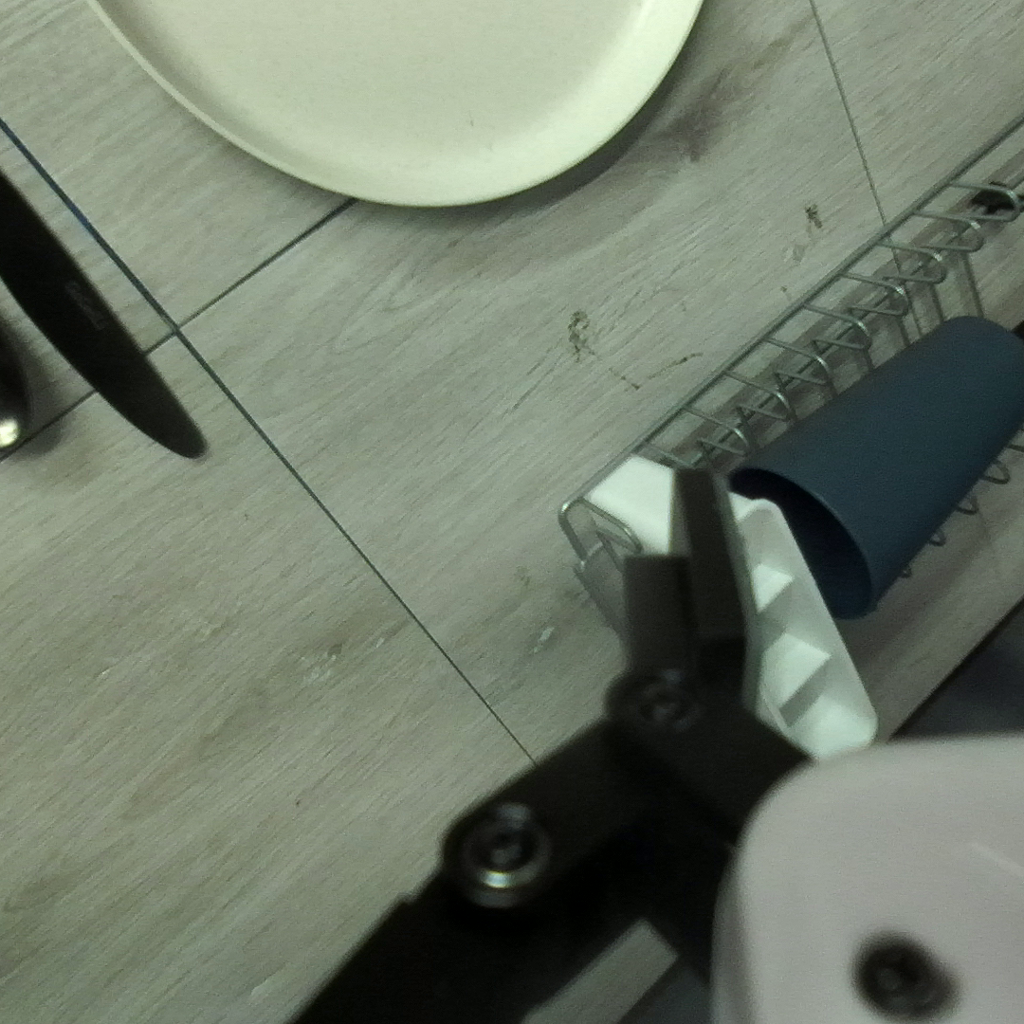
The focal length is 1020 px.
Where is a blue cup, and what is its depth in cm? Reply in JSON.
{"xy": [869, 470], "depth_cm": 44.4}
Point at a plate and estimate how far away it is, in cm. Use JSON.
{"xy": [414, 100], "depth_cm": 37.7}
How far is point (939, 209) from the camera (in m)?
0.540
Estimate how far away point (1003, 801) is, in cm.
7.8
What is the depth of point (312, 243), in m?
0.377
